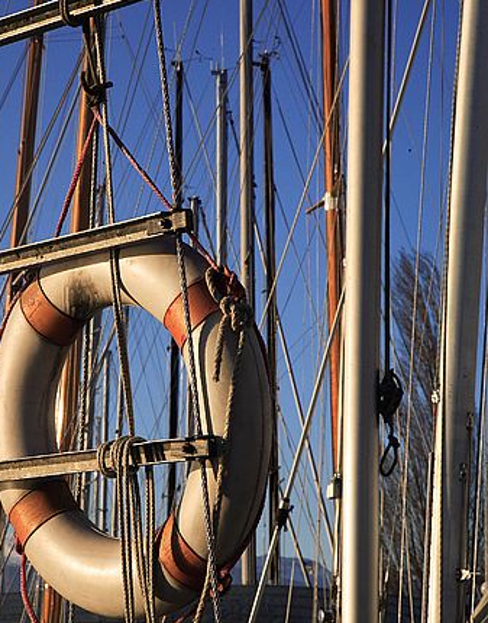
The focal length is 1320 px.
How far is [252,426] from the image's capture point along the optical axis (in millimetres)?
5053

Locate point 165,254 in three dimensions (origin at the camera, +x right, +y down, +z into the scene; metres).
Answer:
(-0.32, -0.23, 5.35)

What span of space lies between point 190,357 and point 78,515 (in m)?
1.03

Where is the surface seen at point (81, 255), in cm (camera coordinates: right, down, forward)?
(-63, -22, 518)

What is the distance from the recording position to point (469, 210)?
748 centimetres

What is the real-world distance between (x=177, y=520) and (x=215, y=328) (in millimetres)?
782

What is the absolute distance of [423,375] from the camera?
71.7 ft

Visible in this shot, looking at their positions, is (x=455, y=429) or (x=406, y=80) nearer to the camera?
(x=455, y=429)

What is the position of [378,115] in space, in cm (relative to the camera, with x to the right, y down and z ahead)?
(47, -69, 467)

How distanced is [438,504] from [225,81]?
1540cm

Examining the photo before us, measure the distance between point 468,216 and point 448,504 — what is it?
5.31 feet

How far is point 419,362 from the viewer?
21252 mm

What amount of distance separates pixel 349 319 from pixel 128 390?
3.74 feet

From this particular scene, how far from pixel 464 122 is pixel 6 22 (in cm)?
305

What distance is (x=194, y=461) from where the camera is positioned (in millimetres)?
4928

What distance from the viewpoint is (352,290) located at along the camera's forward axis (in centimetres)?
450

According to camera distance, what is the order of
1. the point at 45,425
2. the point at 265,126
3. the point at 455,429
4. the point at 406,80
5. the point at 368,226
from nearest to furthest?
1. the point at 368,226
2. the point at 45,425
3. the point at 455,429
4. the point at 406,80
5. the point at 265,126

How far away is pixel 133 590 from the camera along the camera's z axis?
5.07 metres

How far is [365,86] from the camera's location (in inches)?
184

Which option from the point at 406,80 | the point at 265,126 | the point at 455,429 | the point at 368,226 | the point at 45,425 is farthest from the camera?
the point at 265,126

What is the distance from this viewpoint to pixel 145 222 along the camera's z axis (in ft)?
16.1

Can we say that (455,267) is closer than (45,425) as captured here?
No

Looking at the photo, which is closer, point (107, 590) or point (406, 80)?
point (107, 590)
